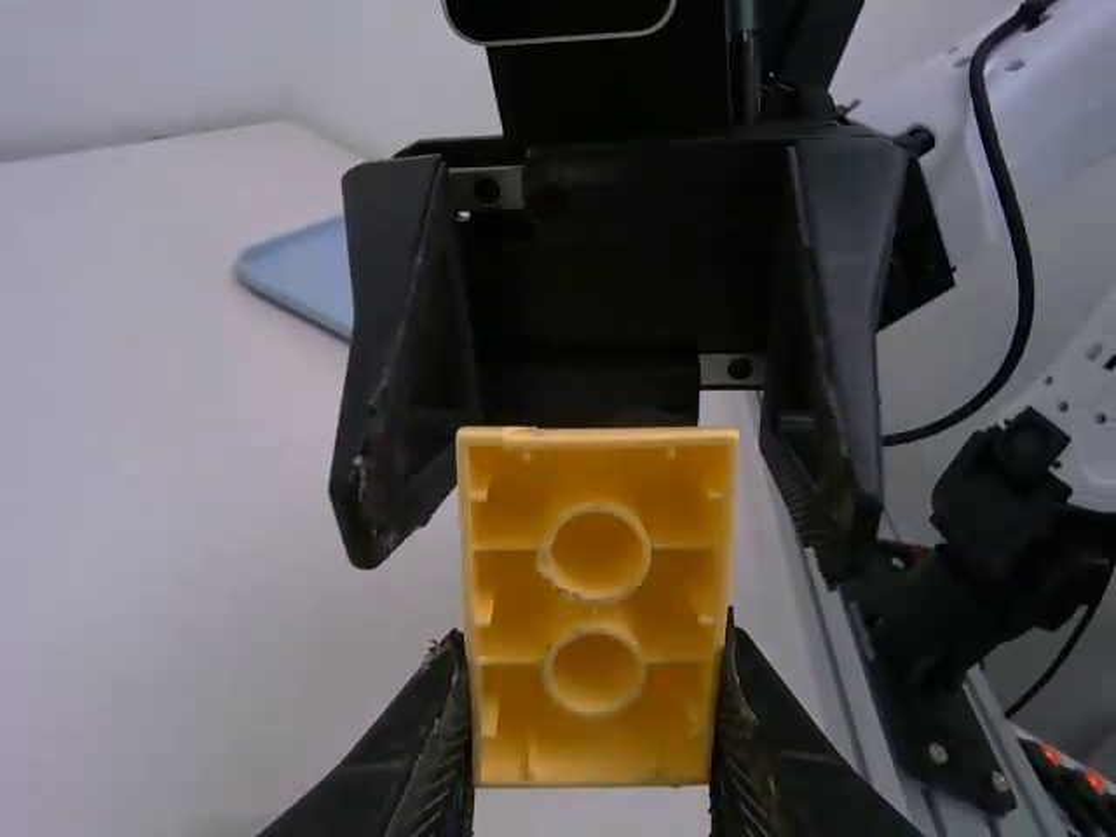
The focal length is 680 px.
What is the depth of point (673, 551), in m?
0.08
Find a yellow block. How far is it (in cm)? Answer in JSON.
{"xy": [598, 530], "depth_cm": 7.8}
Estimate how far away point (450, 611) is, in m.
0.35
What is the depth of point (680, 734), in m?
0.08
